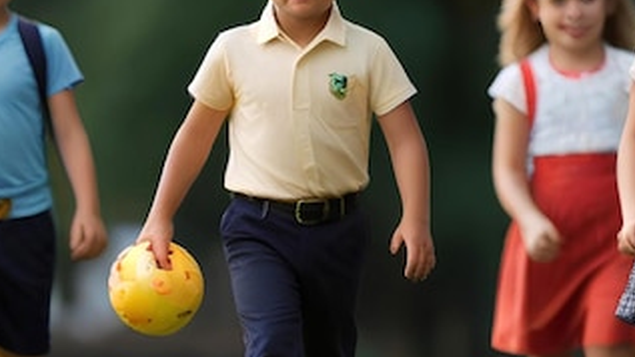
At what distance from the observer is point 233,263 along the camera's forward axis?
14527 mm

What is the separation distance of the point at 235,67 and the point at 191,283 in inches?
30.5

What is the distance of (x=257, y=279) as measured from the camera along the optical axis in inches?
560

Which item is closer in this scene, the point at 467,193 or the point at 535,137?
the point at 535,137

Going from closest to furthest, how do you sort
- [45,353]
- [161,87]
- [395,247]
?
1. [395,247]
2. [45,353]
3. [161,87]

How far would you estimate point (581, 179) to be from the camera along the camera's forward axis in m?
17.7

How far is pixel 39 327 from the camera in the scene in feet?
53.7

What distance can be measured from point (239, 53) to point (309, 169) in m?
0.48

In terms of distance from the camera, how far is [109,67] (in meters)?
32.2

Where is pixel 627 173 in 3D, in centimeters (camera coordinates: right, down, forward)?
(100, -2, 1401)

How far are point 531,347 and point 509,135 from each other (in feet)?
2.91

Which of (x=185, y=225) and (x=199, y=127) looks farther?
(x=185, y=225)

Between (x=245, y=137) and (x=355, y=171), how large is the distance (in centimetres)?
38

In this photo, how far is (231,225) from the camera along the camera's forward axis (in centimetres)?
1452

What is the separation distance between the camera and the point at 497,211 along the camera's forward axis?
1292 inches

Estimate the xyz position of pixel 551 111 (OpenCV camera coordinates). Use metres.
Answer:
(0.95, -0.27, 17.70)

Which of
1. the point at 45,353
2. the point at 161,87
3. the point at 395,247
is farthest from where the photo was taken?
the point at 161,87

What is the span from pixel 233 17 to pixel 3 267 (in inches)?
624

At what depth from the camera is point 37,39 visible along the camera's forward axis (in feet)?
53.7

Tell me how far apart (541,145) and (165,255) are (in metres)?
3.87

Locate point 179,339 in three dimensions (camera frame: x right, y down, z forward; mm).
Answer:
(-1325, 1546, 41757)

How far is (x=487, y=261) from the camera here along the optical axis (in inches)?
1330

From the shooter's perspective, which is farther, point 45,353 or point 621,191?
point 45,353
